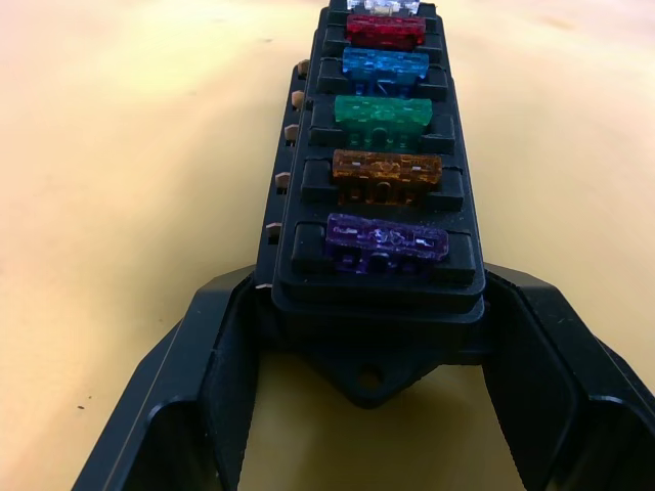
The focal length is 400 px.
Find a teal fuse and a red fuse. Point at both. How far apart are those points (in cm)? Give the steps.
Teal fuse: at (379, 123), depth ≈ 9.2 cm
Red fuse: at (366, 31), depth ≈ 11.1 cm
Difference in the image plane ≈ 3.1 cm
Depth difference = 11.1 - 9.2 = 1.9 cm
Distance = sqrt(difference in the image plane^2 + depth difference^2) = sqrt(3.1^2 + 1.9^2) = 3.6 cm
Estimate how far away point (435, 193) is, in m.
0.080
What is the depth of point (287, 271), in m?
0.071
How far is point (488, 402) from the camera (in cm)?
8.0
